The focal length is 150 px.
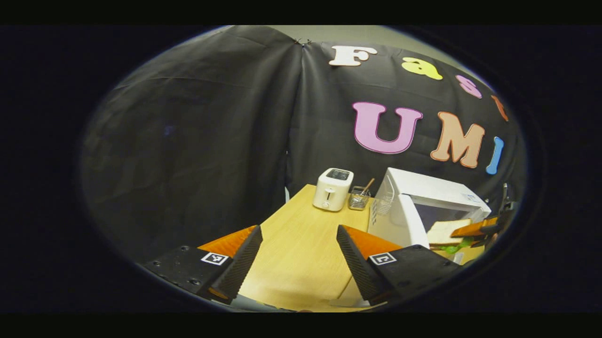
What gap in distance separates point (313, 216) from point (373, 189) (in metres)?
0.365

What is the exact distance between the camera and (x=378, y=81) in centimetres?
52.2

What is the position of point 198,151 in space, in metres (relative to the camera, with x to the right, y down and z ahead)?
(-0.344, -0.080, 0.416)

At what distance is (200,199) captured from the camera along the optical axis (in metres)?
0.459

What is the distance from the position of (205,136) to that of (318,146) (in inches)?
20.06

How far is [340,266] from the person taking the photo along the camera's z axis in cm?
31.8

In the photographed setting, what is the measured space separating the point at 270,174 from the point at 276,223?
0.341 meters

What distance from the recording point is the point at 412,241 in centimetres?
15.0

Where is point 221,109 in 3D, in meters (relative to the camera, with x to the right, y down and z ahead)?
(-0.284, -0.253, 0.436)

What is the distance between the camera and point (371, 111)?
1.935 feet

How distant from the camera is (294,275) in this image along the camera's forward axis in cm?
28.0

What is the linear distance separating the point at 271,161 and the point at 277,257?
510 millimetres

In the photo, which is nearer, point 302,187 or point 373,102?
point 373,102

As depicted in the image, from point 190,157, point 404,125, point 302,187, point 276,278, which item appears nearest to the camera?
point 276,278

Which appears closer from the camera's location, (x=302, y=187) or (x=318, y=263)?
(x=318, y=263)

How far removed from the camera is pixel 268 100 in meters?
0.589

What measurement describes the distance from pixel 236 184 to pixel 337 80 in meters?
0.732

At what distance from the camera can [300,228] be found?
1.525 feet

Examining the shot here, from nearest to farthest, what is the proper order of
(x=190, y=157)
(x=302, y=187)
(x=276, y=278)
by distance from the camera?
1. (x=276, y=278)
2. (x=190, y=157)
3. (x=302, y=187)

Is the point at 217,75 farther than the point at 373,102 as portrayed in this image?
No

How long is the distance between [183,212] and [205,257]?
0.512 meters

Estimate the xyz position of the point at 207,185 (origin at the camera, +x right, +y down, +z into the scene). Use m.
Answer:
(-0.345, 0.056, 0.473)

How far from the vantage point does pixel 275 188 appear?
32.08 inches
